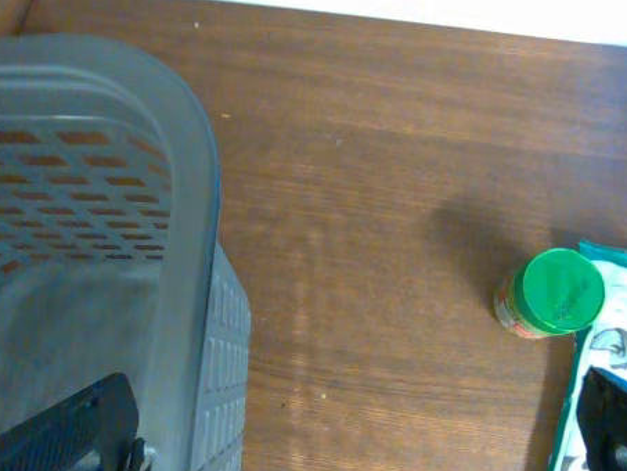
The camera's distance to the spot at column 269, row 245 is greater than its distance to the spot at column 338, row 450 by 6.2 centimeters.
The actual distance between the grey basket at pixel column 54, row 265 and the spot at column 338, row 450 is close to 30.8 centimeters.
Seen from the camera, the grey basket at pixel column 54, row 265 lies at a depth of 43.7 centimeters.
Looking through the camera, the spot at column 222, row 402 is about 29.6 centimeters away.
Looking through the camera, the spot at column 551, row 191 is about 44.6 centimeters away.
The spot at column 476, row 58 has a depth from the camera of 50.0 centimeters.
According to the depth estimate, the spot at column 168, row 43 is 54.1 centimeters from the camera.
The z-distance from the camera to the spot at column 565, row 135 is 46.3 centimeters.
